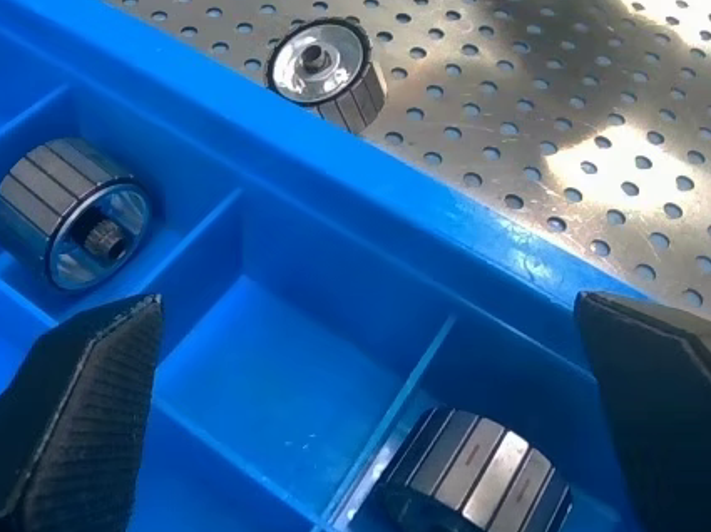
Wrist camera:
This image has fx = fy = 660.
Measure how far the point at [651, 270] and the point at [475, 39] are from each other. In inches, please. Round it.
5

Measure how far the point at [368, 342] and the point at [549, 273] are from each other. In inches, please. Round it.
2

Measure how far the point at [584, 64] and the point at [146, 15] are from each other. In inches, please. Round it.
7

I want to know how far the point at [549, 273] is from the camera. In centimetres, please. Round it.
13

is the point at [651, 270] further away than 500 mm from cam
No.

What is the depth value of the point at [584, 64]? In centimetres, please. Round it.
26

